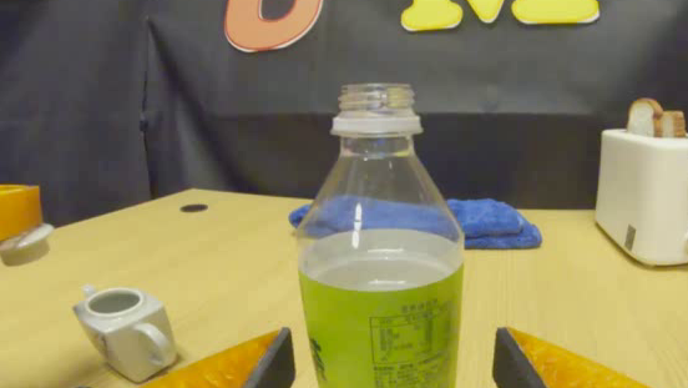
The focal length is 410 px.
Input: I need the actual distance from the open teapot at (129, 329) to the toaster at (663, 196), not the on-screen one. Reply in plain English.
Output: Roughly 515 millimeters in a straight line.
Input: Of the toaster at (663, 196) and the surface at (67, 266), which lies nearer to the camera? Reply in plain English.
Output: I'd say the toaster at (663, 196).
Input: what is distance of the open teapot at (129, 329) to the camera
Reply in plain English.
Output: Roughly 222 millimeters from the viewpoint.
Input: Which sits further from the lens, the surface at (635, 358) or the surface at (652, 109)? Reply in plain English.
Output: The surface at (652, 109), by depth.
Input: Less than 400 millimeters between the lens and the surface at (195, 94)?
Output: No
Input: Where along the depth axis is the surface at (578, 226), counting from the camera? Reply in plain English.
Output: 553 millimeters, roughly.
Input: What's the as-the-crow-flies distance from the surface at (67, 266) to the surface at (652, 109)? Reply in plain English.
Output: I get 817 millimeters.
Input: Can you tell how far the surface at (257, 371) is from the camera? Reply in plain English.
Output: Roughly 118 millimeters from the viewpoint.
